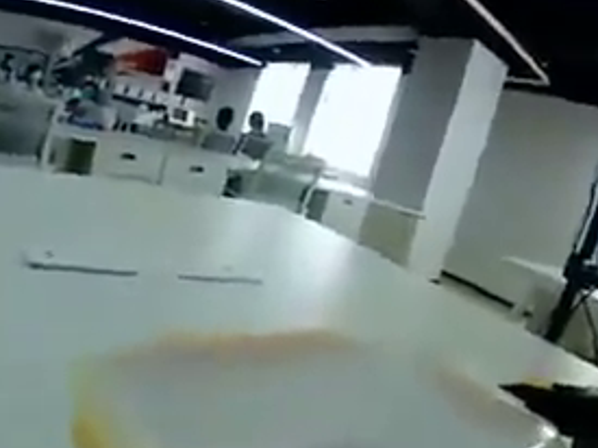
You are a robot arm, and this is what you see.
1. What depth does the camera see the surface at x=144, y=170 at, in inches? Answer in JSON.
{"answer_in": 96.7}
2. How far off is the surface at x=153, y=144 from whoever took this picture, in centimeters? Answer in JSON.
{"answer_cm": 269.7}
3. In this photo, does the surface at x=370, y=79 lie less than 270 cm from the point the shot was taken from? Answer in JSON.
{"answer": false}
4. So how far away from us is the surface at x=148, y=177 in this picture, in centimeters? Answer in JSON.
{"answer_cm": 248.2}
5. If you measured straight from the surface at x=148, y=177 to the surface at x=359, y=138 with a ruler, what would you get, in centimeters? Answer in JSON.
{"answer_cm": 373.3}
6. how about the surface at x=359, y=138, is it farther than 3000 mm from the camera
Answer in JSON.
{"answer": true}
